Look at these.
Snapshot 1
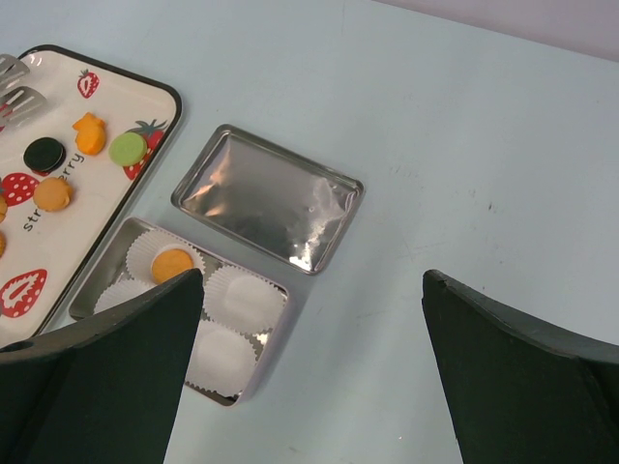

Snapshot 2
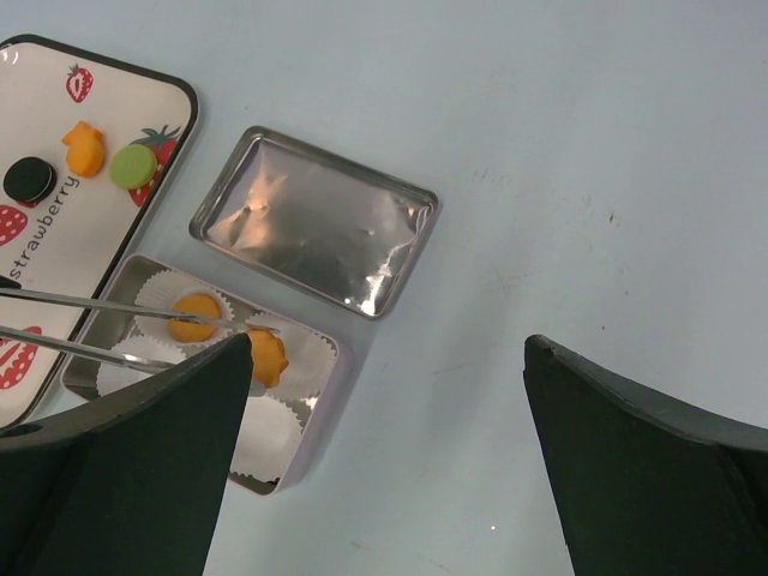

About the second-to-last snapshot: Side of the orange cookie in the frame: left.
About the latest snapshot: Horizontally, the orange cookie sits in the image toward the left.
